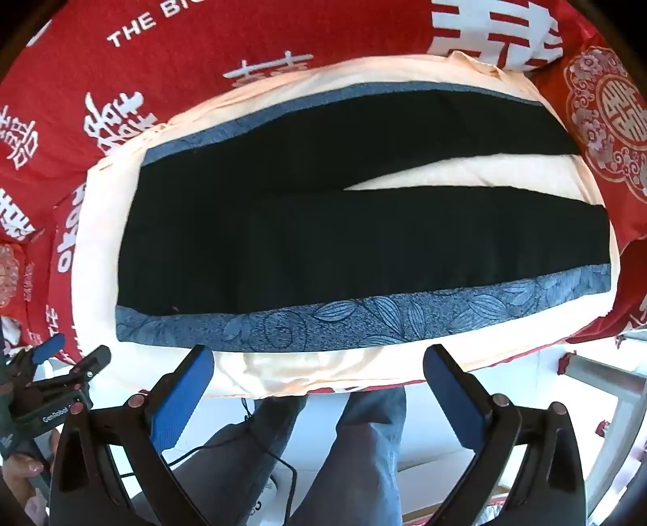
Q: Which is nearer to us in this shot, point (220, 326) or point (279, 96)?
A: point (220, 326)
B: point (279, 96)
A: A
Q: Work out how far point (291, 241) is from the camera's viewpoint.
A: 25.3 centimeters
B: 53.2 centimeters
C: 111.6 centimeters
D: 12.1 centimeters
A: A
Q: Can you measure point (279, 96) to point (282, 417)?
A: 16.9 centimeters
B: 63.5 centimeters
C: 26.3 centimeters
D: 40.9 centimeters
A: B
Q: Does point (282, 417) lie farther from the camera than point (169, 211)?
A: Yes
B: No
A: A
